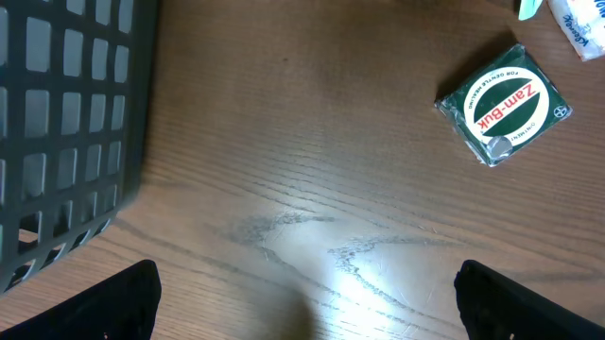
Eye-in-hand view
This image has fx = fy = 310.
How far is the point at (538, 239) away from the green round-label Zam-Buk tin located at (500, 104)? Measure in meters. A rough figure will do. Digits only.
0.12
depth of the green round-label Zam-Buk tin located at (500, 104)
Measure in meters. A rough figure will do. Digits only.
0.21
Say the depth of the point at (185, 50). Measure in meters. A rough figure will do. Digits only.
0.27
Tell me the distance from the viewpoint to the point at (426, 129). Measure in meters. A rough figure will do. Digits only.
0.25
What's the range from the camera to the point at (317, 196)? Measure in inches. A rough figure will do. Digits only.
11
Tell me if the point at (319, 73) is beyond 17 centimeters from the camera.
Yes
